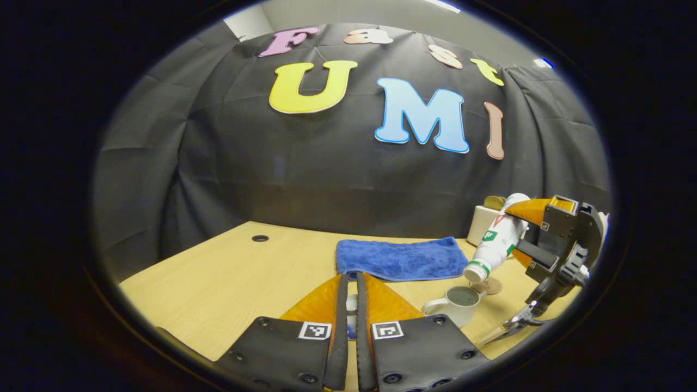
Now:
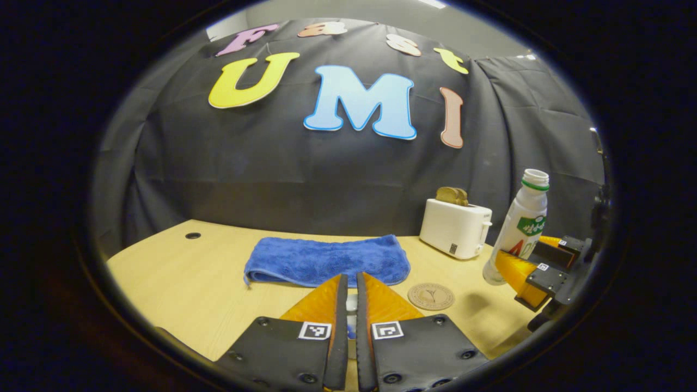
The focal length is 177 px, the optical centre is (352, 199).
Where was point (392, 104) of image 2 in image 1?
[449, 120]
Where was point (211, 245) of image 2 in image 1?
[283, 247]
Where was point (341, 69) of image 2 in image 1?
[400, 83]
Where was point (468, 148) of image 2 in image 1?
[508, 159]
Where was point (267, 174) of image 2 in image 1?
[339, 180]
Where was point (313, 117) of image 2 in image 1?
[382, 129]
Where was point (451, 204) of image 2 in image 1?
[496, 211]
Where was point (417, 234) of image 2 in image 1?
[465, 236]
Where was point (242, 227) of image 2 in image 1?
[307, 229]
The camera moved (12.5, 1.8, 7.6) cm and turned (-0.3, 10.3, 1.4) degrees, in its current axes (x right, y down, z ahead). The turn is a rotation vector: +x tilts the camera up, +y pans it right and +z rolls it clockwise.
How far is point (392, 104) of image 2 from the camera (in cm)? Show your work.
In image 1: (449, 120)
Lens distortion: too large to triangulate
Depth ~ 55.9 cm
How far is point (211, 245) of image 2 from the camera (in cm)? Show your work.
In image 1: (283, 247)
Lens distortion: too large to triangulate
Depth ~ 37.8 cm
